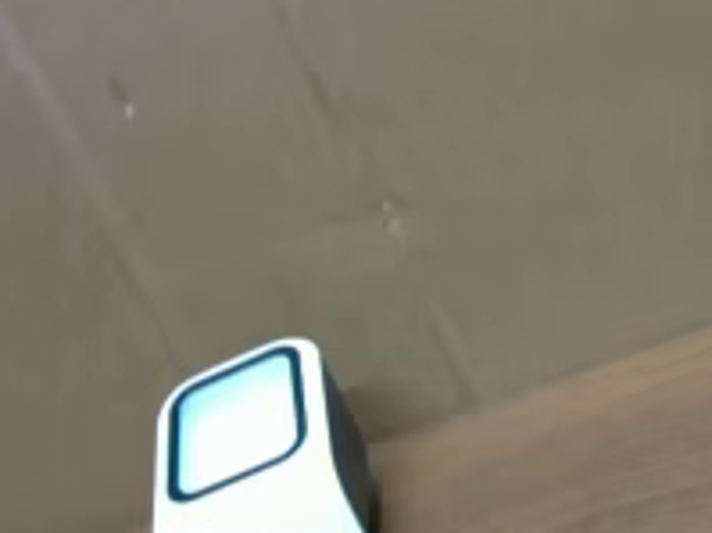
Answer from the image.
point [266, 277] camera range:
672 millimetres
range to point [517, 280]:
636 millimetres
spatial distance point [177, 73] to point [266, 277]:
117 millimetres
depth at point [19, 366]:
732 millimetres
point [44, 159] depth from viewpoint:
679 millimetres
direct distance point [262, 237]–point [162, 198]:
57 millimetres
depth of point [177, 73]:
643 millimetres
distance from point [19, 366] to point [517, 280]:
301 millimetres
